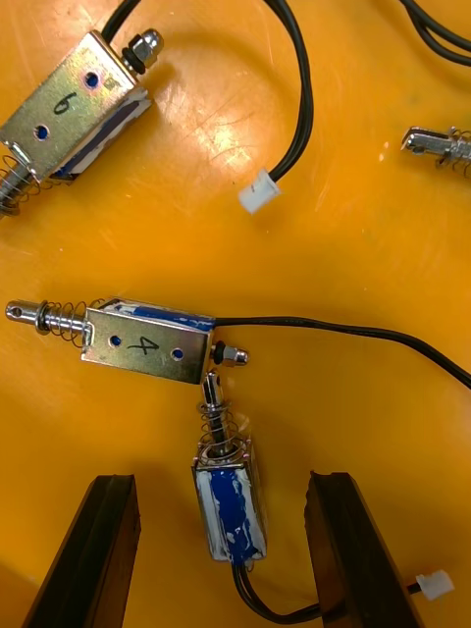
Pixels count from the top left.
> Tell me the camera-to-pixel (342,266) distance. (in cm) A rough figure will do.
About 10cm.
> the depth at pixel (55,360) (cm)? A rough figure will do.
Looks like 11cm.
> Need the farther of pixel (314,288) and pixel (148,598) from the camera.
Pixel (148,598) is the more distant one.
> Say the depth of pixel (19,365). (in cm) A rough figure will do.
I'd say 11cm.
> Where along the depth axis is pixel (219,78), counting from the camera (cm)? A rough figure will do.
Roughly 9cm.
